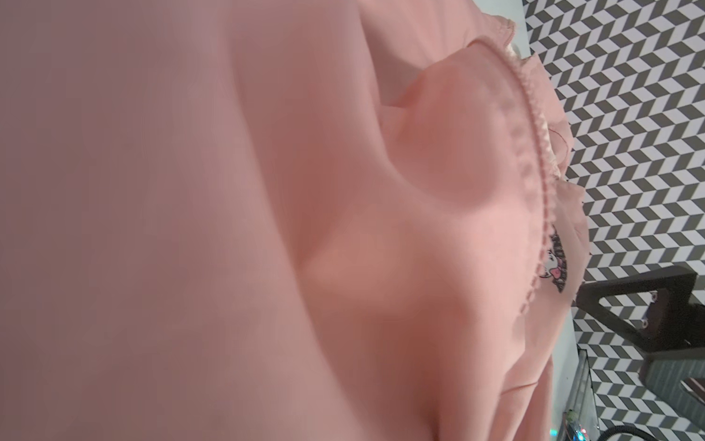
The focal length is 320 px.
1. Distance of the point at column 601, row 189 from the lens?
approximately 52 centimeters
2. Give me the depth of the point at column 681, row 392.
approximately 12 centimeters
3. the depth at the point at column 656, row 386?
approximately 12 centimeters
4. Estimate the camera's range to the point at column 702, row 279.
approximately 42 centimeters
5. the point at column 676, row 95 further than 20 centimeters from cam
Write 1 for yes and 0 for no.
1
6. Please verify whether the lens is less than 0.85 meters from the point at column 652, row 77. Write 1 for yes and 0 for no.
1
